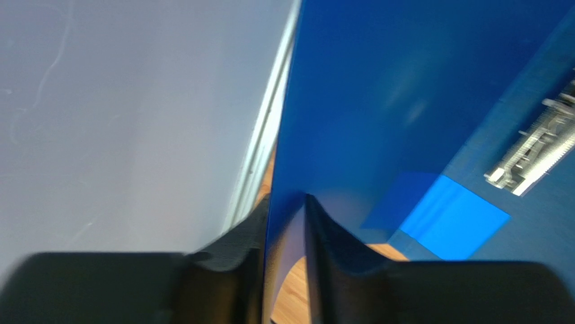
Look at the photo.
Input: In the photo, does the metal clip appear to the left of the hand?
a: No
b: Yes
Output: a
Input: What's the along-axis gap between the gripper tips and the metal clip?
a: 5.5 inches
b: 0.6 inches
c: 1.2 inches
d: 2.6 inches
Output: d
